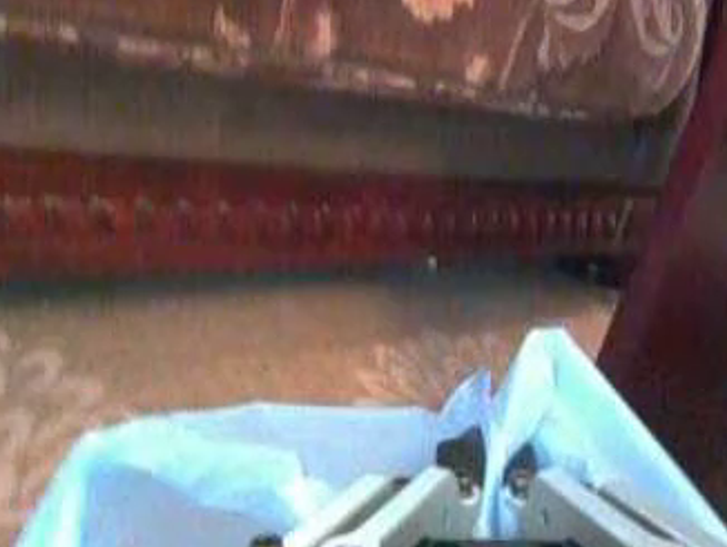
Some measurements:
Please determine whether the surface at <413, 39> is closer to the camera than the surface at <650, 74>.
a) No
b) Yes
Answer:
b
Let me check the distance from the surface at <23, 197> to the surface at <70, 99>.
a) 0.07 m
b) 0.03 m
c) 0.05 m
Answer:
a
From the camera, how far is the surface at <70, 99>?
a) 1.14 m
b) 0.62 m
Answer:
b
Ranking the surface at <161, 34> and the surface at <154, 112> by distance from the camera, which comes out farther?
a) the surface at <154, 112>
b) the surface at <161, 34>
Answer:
a
